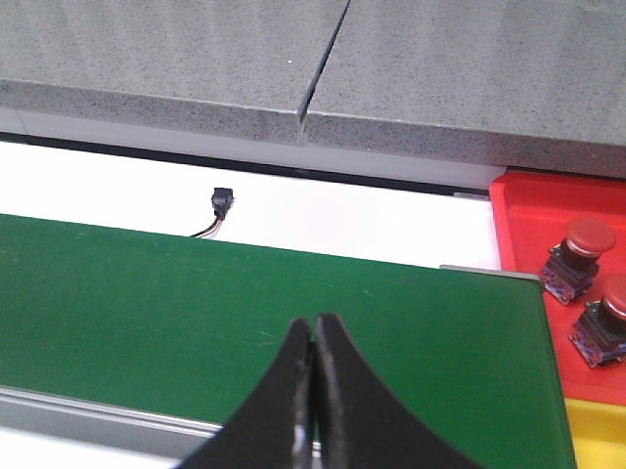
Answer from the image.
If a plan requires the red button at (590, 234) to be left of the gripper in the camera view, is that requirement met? No.
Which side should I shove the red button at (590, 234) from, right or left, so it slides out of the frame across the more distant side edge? Right.
